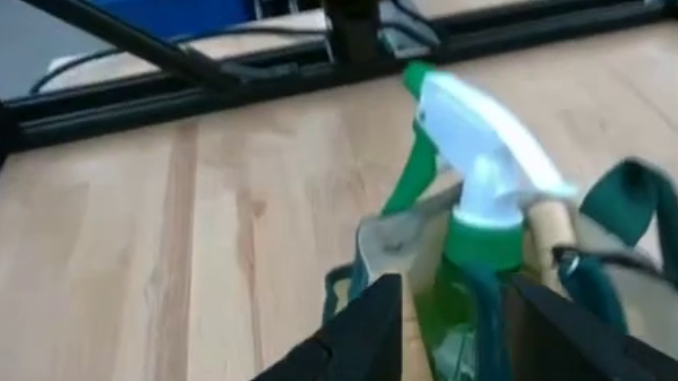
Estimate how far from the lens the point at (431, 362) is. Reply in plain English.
Close to 17.7 centimeters.
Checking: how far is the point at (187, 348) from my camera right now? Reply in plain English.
Around 33.8 centimeters.
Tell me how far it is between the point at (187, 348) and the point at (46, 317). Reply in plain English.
Just about 11.3 centimeters.
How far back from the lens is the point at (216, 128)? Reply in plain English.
51.4 centimeters from the camera.
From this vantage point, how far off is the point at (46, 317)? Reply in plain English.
Approximately 37.6 centimeters.
